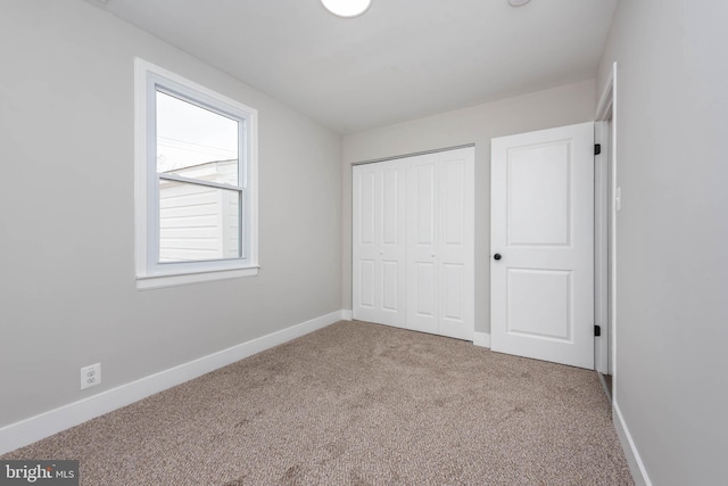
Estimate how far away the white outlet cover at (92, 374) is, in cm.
182.6
